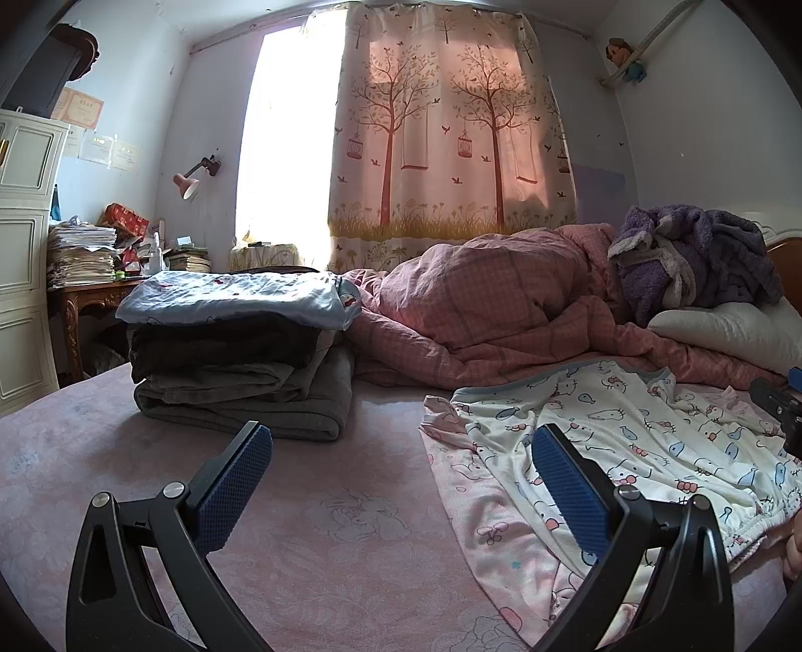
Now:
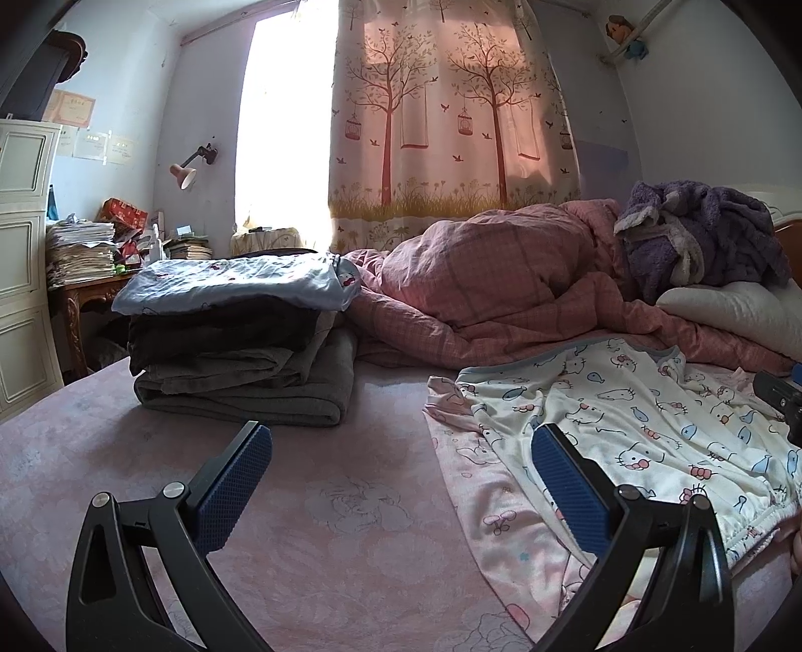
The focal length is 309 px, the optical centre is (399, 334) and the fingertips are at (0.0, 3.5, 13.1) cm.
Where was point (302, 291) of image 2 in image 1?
[305, 309]
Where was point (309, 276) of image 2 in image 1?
[312, 295]
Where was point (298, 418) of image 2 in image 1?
[299, 432]
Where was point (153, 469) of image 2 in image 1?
[155, 476]
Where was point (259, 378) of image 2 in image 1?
[261, 392]
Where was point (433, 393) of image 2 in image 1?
[429, 412]
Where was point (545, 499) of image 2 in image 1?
[535, 512]
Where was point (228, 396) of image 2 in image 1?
[229, 409]
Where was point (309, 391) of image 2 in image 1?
[309, 406]
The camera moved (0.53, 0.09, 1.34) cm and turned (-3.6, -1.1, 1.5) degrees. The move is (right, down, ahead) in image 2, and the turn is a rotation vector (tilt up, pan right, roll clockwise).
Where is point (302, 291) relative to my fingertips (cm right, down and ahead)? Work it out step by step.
In image 1: (305, 309)
Lens distortion: small
Corrected for the turn = (305, 309) rotated by (3.6, 1.1, -1.5) degrees = (310, 292)
Disparity in x = 310 - 302 = 8 px, too small to triangulate
Estimated depth ≈ 30.0 cm
Right of the camera ≈ -9.9 cm
Down from the camera ≈ -4.4 cm
Offset = (right, down, depth) - fingertips = (-9.9, -4.4, 30.0) - (0.0, 3.5, 13.1) = (-9.9, -7.9, 16.9) cm
Is that point where the fingertips would close? no
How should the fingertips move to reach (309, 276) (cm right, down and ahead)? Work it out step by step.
In image 1: (312, 295)
Lens distortion: small
Corrected for the turn = (312, 295) rotated by (3.6, 1.1, -1.5) degrees = (316, 278)
Disparity in x = 316 - 309 = 7 px, too small to triangulate
Estimated depth ≈ 31.4 cm
Right of the camera ≈ -9.7 cm
Down from the camera ≈ -6.2 cm
Offset = (right, down, depth) - fingertips = (-9.7, -6.2, 31.4) - (0.0, 3.5, 13.1) = (-9.7, -9.7, 18.3) cm
Is that point where the fingertips would close? no
